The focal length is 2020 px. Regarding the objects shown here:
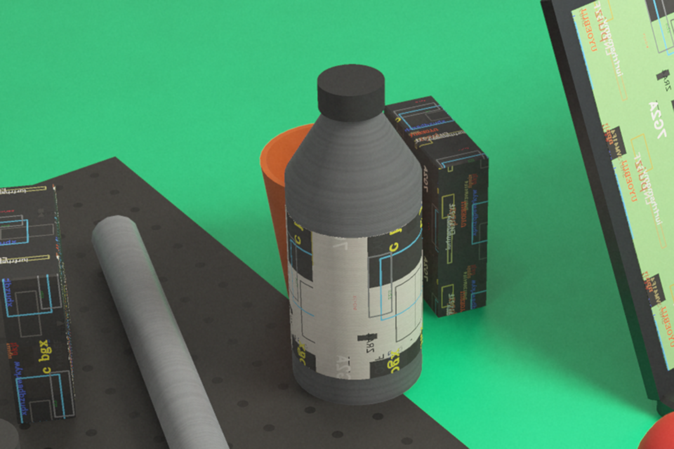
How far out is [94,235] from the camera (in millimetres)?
1042

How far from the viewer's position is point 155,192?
1.113 metres

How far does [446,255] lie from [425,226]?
18 millimetres

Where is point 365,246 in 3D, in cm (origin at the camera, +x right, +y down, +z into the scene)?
(1.3, 1.0, 89.9)

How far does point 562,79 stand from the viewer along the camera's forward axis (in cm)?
90.3

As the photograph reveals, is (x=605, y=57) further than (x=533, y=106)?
No

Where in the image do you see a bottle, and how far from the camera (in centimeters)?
[354, 246], 89.9 centimeters

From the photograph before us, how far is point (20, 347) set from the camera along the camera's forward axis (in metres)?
0.917

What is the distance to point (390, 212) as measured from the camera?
0.895 meters

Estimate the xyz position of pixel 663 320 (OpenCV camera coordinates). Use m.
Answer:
(0.150, 0.044, 0.930)

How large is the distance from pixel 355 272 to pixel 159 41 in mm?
411

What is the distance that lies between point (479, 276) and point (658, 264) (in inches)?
4.28

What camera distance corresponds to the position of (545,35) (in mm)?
1268

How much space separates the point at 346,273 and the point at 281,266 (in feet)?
0.380

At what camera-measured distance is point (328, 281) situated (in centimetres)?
91.2

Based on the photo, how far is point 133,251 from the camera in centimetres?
101.6

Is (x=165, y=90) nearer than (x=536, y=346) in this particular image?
No

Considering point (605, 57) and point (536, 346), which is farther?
point (536, 346)
